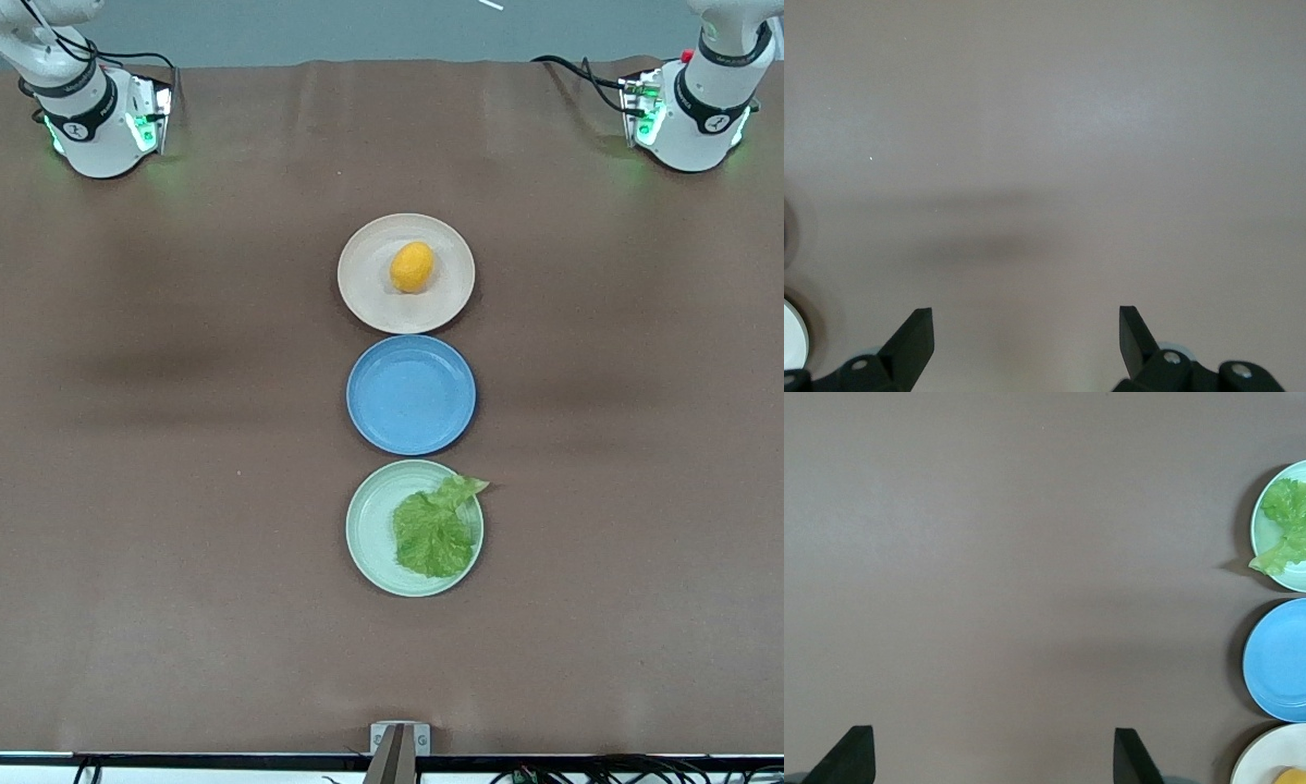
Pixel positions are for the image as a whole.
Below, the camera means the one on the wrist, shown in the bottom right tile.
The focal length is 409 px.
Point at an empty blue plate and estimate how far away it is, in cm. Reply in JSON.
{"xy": [1299, 659], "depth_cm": 64.2}
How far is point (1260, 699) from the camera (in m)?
0.632
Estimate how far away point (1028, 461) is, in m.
0.601
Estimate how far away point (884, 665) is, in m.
0.620
